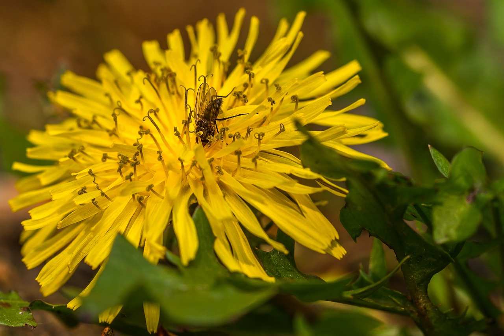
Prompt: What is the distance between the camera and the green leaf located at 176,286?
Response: 2.3 in

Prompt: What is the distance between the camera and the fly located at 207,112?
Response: 2.8 in

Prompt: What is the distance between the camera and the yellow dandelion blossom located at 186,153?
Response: 2.6 in

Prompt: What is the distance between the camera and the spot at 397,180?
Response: 2.4 in

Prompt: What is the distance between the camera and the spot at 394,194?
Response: 2.5 in

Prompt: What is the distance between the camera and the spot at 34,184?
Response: 3.2 in

